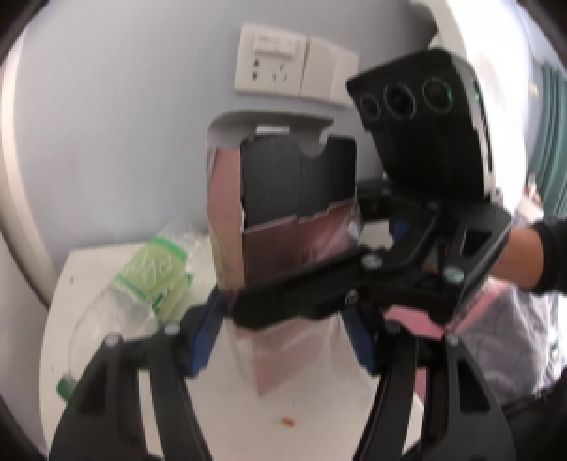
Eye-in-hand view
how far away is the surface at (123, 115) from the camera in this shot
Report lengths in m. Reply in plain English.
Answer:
The range from the camera to the surface at (123, 115) is 0.180 meters.
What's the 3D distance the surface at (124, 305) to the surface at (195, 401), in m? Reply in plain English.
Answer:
The straight-line distance between the surface at (124, 305) and the surface at (195, 401) is 0.093 meters.
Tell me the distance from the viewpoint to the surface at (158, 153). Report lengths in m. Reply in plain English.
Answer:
In camera coordinates, the surface at (158, 153) has a depth of 0.228 meters.
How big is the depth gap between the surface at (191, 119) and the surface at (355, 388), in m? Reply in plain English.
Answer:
The extra depth of the surface at (191, 119) over the surface at (355, 388) is 0.072 meters.
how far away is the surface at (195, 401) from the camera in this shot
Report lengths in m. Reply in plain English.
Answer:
From the viewpoint of this photo, the surface at (195, 401) is 0.123 meters away.
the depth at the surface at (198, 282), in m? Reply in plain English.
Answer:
In this image, the depth of the surface at (198, 282) is roughly 0.230 meters.
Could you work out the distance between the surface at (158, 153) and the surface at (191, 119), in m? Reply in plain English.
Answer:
Measured point to point, the surface at (158, 153) and the surface at (191, 119) are 0.058 meters apart.
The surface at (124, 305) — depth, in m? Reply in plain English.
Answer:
The camera sees the surface at (124, 305) at a depth of 0.131 meters.
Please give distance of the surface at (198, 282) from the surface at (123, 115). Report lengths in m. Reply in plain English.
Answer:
The estimated distance from the surface at (123, 115) to the surface at (198, 282) is 0.225 meters.
